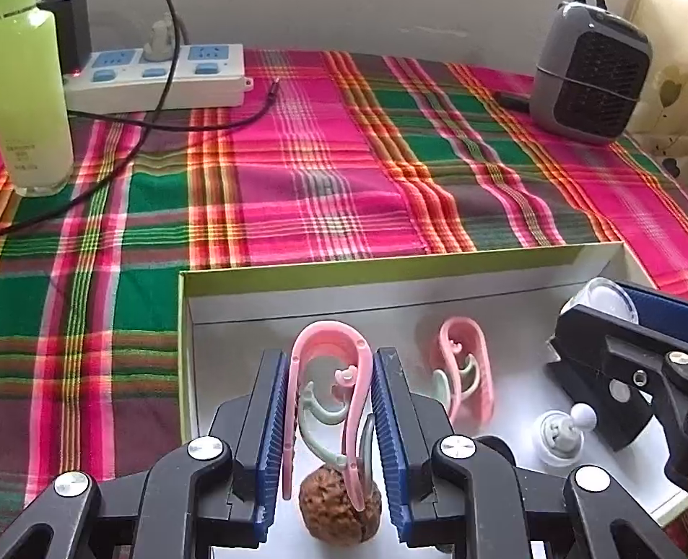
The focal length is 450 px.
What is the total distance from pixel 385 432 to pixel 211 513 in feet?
0.131

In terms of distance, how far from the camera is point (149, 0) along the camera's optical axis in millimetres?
384

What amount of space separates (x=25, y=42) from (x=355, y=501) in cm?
24.6

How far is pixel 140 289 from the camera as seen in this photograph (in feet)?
0.638

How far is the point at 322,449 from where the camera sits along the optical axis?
4.38 inches

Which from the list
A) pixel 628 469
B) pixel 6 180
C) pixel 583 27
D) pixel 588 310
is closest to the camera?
pixel 588 310

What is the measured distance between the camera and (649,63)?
314 millimetres

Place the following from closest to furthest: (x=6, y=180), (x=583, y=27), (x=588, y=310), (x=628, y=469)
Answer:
(x=588, y=310) < (x=628, y=469) < (x=6, y=180) < (x=583, y=27)

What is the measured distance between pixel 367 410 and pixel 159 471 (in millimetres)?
98

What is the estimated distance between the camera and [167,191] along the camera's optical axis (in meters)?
0.239

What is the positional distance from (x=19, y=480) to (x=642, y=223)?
440mm

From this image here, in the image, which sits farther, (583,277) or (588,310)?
(583,277)

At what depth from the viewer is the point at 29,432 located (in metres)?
0.141

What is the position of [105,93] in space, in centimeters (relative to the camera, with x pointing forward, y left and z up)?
(27.4, 17.7, 13.5)

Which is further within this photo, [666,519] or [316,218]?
[316,218]

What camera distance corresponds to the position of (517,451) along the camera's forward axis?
0.567 ft

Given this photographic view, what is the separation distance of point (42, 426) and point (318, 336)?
12.7cm

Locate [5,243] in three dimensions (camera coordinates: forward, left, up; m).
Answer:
(0.196, 0.189, 0.017)

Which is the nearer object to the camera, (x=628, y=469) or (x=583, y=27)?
(x=628, y=469)

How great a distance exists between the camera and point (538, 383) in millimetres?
197

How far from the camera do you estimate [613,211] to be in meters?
0.314

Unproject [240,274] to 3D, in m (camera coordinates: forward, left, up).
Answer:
(0.170, 0.040, 0.002)

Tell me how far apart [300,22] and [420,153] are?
272mm
